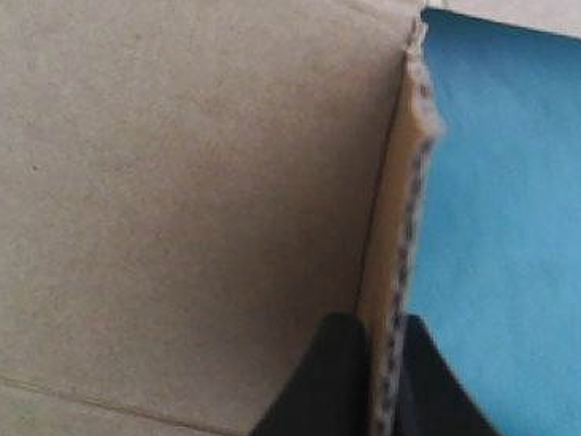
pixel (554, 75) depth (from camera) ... 20.1 cm
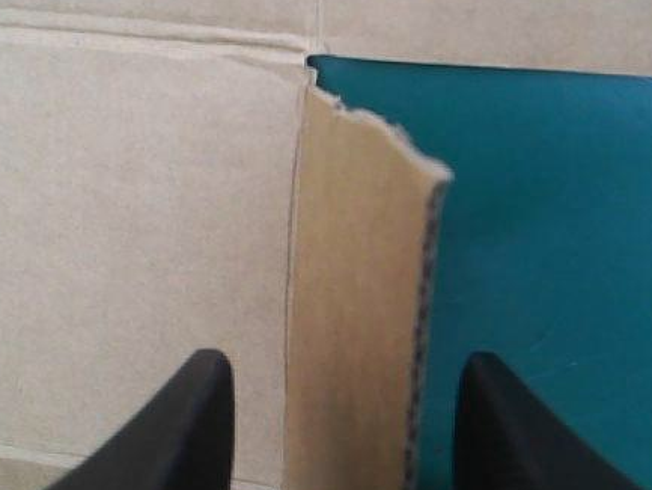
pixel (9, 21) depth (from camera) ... 16.2 cm
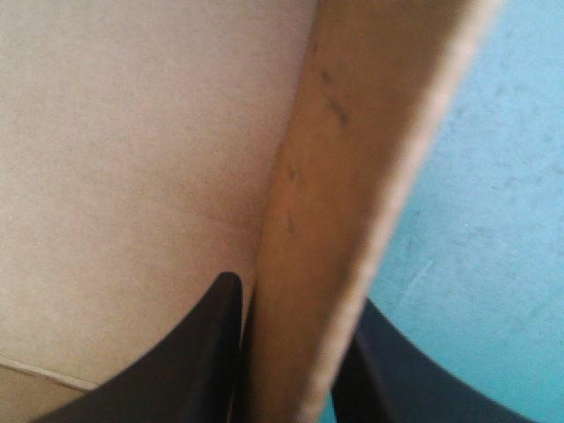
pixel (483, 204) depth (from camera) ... 14.9 cm
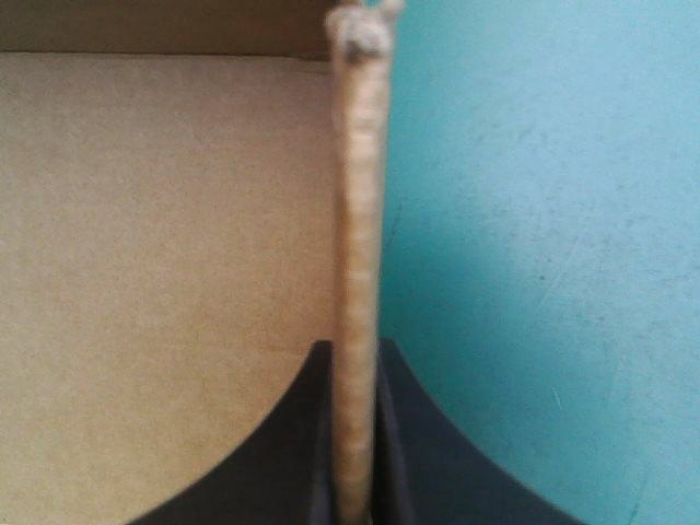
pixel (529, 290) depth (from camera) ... 26.8 cm
